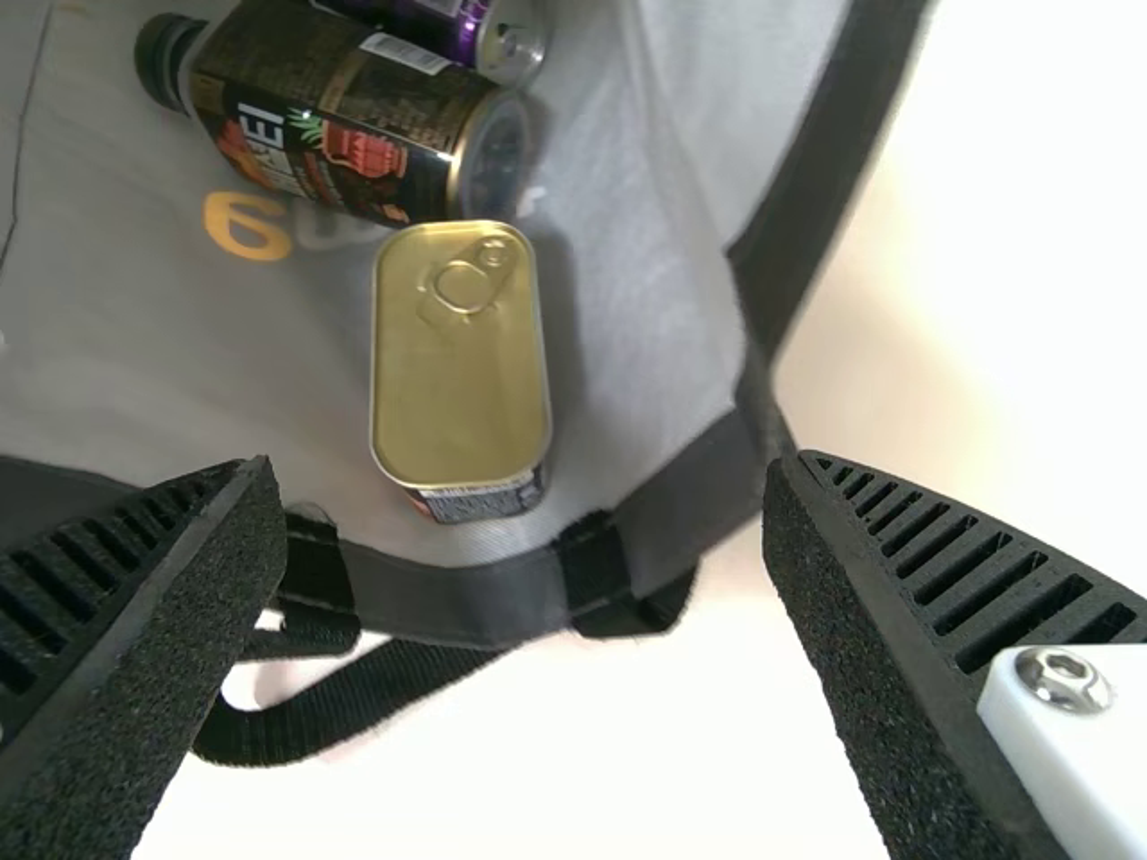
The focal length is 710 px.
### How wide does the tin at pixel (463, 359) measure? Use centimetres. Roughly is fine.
I'd say 6 centimetres.

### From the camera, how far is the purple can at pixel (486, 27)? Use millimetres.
Somewhere near 280 millimetres.

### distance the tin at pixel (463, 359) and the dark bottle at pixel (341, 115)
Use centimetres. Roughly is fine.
Just about 11 centimetres.

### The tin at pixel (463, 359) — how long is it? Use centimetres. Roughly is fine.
close to 11 centimetres

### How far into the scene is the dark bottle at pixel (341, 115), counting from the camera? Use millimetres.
Maybe 256 millimetres.

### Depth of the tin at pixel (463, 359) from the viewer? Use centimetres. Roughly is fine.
It's 23 centimetres away.

